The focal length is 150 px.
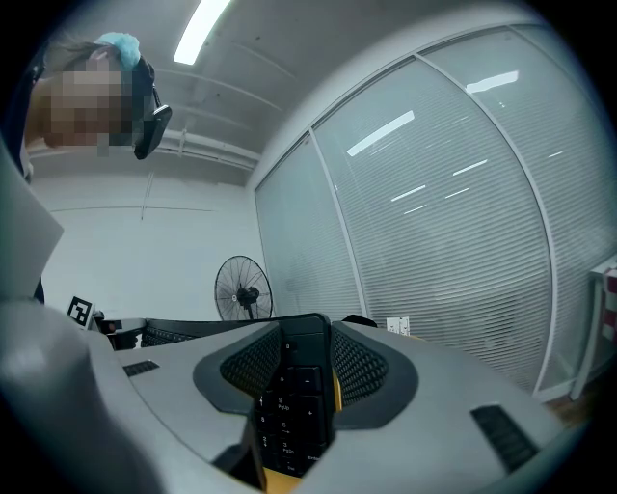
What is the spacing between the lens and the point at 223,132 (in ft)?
4.96

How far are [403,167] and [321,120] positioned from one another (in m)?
0.70

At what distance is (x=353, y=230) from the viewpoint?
2.563 ft

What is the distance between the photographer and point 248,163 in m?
1.56

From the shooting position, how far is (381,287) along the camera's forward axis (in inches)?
27.22

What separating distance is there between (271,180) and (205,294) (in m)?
1.19

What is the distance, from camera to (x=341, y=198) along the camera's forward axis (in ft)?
2.67

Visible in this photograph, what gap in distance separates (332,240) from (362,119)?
0.77 metres

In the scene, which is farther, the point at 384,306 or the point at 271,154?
the point at 271,154

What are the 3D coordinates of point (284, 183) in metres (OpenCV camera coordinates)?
(-0.186, -0.530, 1.133)

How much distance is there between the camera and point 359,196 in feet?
2.45

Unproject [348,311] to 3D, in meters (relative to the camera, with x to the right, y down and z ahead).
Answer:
(0.247, 0.378, 0.818)

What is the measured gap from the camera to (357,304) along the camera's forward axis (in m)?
0.78

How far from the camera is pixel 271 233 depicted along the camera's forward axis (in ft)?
4.20

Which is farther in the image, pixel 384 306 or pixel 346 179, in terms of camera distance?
pixel 346 179

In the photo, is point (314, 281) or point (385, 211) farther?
point (314, 281)

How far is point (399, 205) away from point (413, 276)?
0.34 meters

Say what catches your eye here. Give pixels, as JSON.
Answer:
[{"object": "keyboard", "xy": [289, 400]}]
